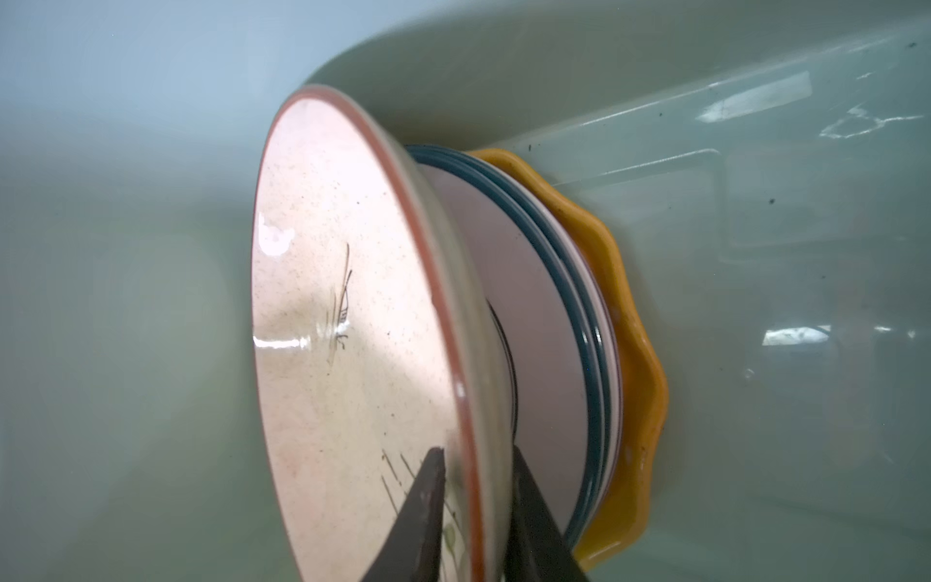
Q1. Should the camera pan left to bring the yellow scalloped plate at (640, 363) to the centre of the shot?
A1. no

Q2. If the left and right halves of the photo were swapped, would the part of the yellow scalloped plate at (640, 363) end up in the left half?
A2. yes

